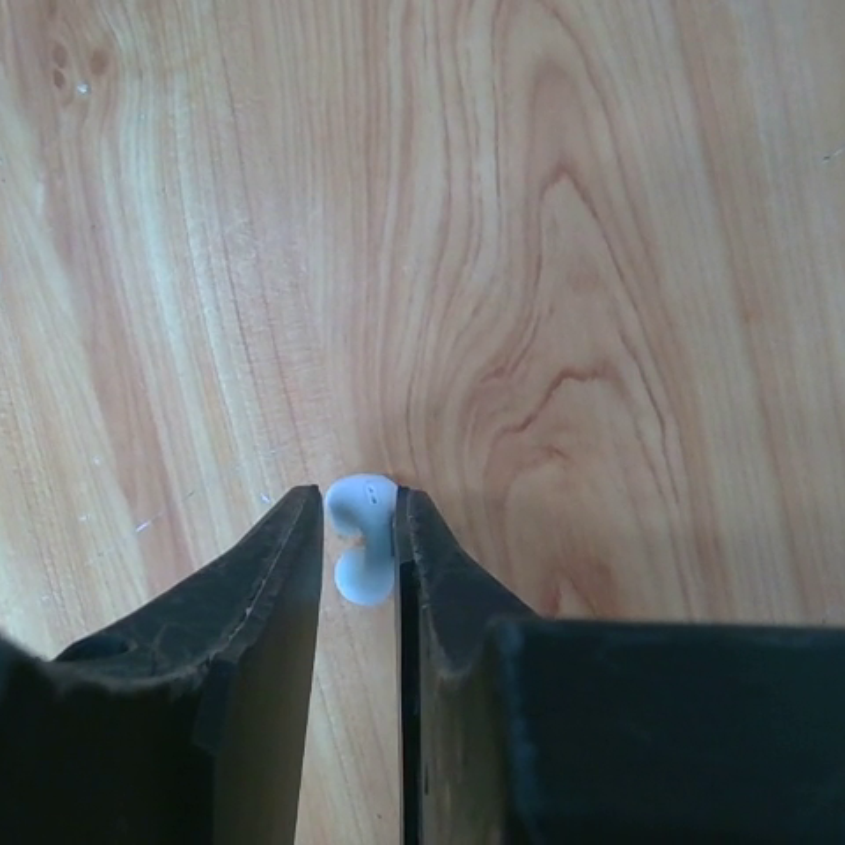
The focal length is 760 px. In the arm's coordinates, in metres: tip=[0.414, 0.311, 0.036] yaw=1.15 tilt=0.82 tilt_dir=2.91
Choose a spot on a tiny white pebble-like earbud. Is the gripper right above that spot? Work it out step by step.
Tiny white pebble-like earbud: pixel (363, 493)
Spot straight below the gripper: (365, 497)
Gap right in the picture: about 0.000 m
Gap up in the picture: about 0.001 m
Picture right, in the arm's axes = (cos(yaw), sin(yaw)) = (cos(1.15), sin(1.15)) = (0.408, 0.913)
Picture up, in the arm's axes = (-sin(yaw), cos(yaw)) = (-0.913, 0.408)
Move = gap right * picture right + gap up * picture up = 0.000 * (0.408, 0.913) + 0.001 * (-0.913, 0.408) = (-0.001, 0.000) m
New position = tip + move = (0.414, 0.311) + (-0.001, 0.000) = (0.413, 0.311) m
Length of the move = sqrt((-0.001)^2 + 0.000^2) = 0.001 m
Lined up (within 0.02 m)? 0.001 < 0.02, so yes
